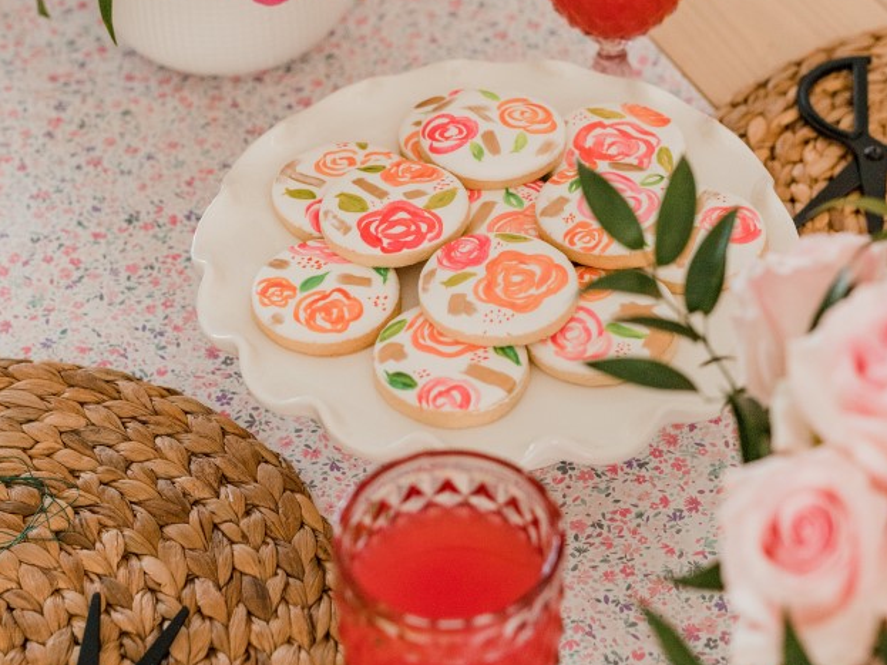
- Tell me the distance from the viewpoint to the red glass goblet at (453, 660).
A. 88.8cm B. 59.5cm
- A
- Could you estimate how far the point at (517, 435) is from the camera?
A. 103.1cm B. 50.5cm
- A
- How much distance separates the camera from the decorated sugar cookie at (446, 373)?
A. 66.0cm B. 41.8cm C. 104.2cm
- C
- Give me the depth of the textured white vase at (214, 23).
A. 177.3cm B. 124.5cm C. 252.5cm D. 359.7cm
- B
